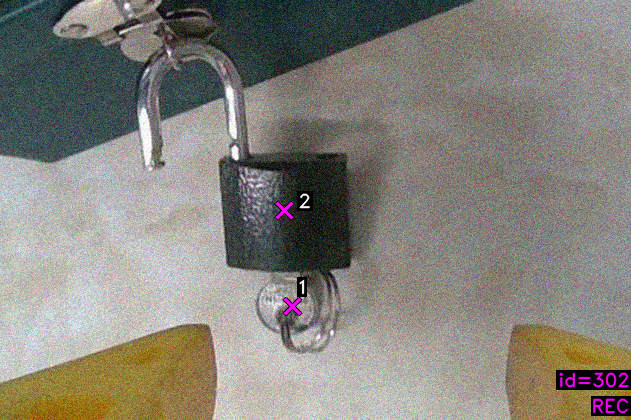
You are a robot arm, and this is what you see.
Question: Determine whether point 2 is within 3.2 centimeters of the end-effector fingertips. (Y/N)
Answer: N

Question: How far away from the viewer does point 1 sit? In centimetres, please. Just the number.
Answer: 14.3

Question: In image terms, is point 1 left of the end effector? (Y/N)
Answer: Y

